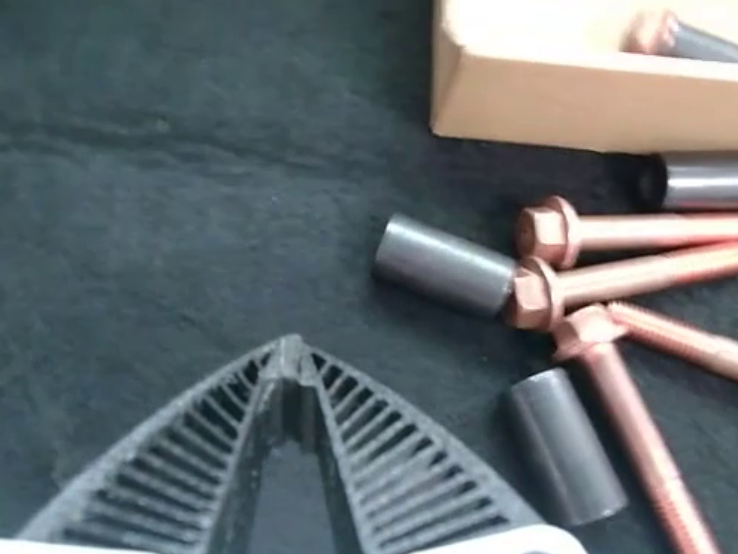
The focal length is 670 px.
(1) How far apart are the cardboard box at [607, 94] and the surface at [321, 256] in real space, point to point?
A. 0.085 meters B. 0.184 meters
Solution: A
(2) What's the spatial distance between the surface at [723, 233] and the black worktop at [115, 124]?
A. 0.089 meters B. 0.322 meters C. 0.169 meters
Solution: C
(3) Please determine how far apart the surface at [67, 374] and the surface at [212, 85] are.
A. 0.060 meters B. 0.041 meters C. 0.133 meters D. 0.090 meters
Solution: D
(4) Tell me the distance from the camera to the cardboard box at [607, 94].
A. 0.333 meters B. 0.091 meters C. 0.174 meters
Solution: C
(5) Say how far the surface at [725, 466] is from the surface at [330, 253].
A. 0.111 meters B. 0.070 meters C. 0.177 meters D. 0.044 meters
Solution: A
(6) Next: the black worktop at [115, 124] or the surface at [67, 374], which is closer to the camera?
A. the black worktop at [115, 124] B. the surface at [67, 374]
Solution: B
